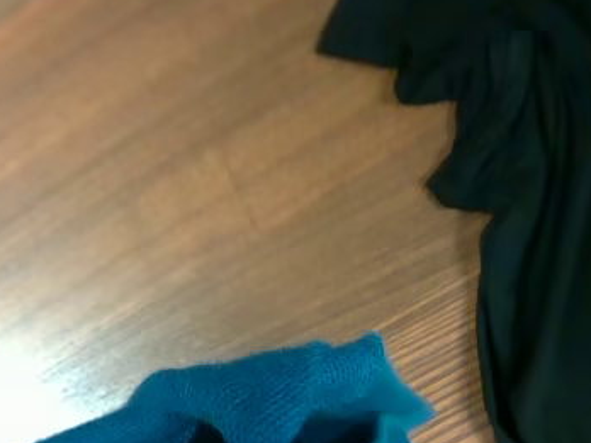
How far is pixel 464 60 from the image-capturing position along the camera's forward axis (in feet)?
1.542

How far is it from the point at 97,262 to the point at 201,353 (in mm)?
139

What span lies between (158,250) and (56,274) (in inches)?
4.39

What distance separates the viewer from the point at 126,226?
524 millimetres

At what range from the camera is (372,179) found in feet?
1.605

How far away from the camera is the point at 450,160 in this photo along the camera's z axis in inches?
18.60

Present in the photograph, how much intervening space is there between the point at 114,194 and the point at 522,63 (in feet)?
1.249

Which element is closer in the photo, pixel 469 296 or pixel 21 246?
pixel 469 296

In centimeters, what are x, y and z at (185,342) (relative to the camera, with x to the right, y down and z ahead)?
(-9.9, 10.9, 49.0)

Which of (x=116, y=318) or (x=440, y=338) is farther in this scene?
(x=116, y=318)

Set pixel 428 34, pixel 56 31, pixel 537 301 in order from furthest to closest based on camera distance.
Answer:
pixel 56 31, pixel 428 34, pixel 537 301

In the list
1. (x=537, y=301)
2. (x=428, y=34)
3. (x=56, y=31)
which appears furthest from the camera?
(x=56, y=31)

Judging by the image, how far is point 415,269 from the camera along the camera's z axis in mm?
467

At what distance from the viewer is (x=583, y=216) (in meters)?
0.435

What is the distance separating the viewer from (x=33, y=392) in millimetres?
507

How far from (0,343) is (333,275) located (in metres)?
0.338

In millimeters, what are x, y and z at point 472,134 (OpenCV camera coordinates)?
(143, -70, 464)

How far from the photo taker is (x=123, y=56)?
1.847 ft

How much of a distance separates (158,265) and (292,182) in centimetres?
14.8

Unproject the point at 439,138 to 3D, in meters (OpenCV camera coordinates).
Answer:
(0.122, -0.071, 0.486)

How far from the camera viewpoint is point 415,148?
48.8 cm

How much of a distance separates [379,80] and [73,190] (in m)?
0.317

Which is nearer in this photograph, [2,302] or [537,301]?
[537,301]
